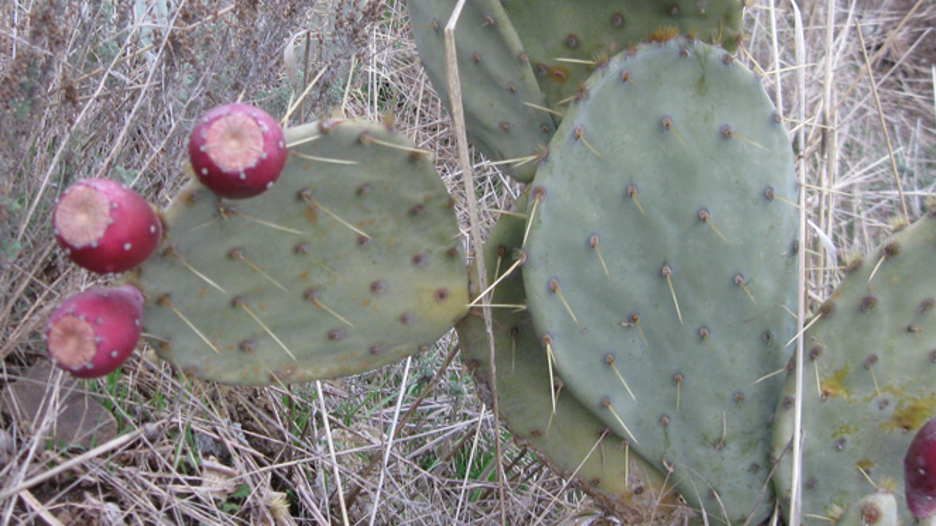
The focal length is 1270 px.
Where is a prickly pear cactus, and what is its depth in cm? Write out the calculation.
Location: (671, 267)
Edges: (645, 47), (713, 525)
Apparent span = √((713 - 645)² + (525 - 47)²) = 483 px
Physical span ≈ 22.7 cm
Distance from the camera = focal length × physical span / apparent span = 1270 × 22.7 / 483 = 59.7 cm
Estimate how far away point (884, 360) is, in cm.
61.4
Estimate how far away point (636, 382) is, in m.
0.617
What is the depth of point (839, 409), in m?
0.610
